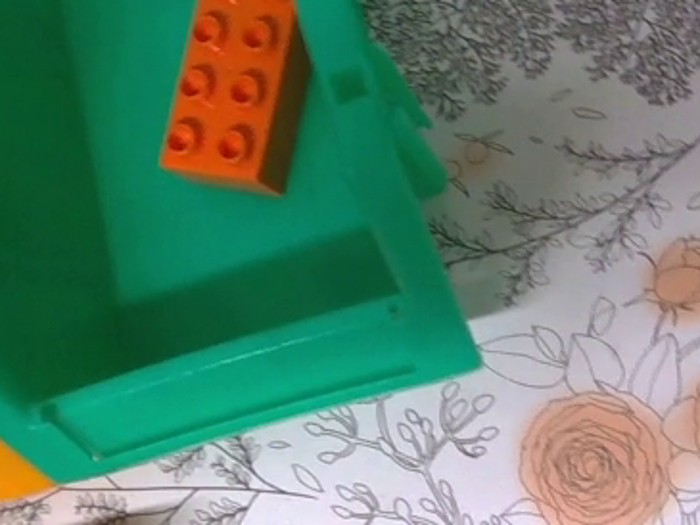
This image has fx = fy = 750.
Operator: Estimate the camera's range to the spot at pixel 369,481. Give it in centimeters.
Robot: Somewhere near 21.3 centimeters.
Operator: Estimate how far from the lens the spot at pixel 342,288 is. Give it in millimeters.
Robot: The camera is 219 millimeters from the spot at pixel 342,288.
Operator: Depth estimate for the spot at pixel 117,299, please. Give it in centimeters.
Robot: 24.0 centimeters.
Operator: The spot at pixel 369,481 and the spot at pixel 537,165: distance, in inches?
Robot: Roughly 4.0 inches.
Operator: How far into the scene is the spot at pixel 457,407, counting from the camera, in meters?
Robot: Estimated at 0.207 meters.
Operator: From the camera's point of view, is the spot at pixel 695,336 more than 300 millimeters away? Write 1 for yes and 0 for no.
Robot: 0
